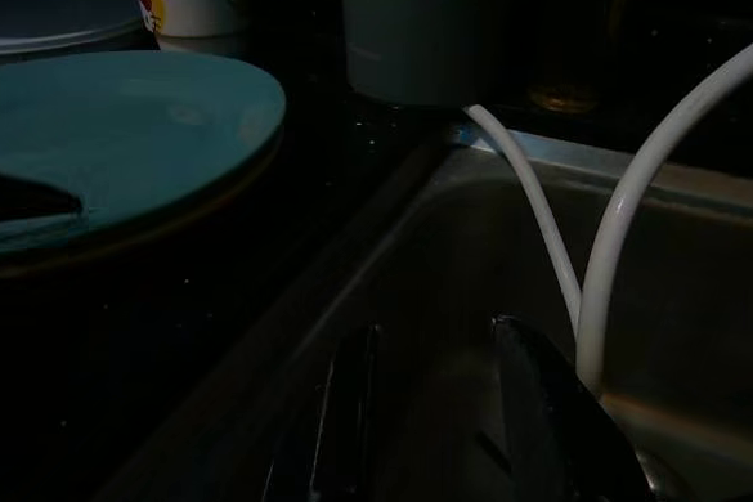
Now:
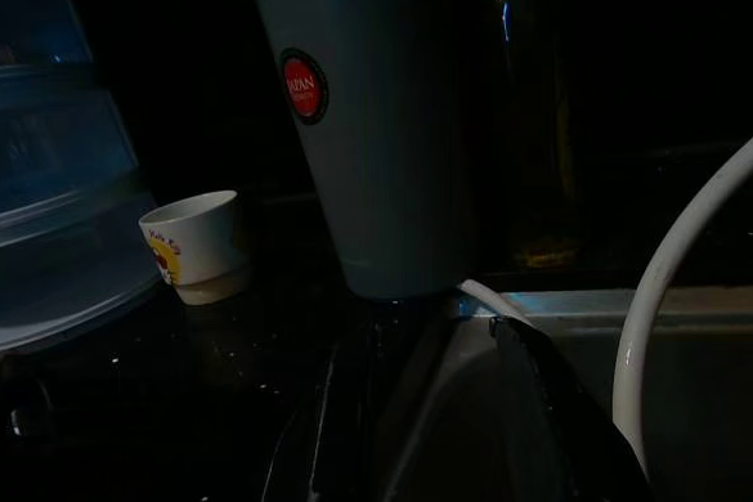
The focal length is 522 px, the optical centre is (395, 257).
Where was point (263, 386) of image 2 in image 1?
hidden
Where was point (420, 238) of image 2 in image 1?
[441, 43]
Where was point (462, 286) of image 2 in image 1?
[469, 110]
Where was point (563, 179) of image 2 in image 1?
[610, 17]
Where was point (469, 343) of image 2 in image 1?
[461, 169]
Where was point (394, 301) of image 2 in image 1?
[395, 106]
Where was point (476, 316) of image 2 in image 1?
[474, 147]
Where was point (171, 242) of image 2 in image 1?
out of view
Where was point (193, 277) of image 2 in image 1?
[179, 29]
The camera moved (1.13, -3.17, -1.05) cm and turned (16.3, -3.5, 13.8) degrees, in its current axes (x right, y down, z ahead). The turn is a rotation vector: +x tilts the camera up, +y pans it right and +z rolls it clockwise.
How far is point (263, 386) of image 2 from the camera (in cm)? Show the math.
Same point in image 1: hidden, so can't triangulate
Depth ≈ 32.9 cm
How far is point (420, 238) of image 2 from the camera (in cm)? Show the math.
Same point in image 1: (441, 43)
Lens distortion: small
Without the rotation = (441, 43) rotated by (-16.3, 3.5, -13.8) degrees = (437, 192)
Parallax in y = 192 − 238 = -46 px
Pixels from centre = 192 − 257 = -65 px
Depth = (focal length × move down − pixels from centre × move ahead) ÷ parallax = (522 × (-3.17) − (-65) × (-1.05)) ÷ (-46) = (-1654.74 − 68.25) ÷ (-46) = -1722.99 ÷ (-46) = 37.5 cm
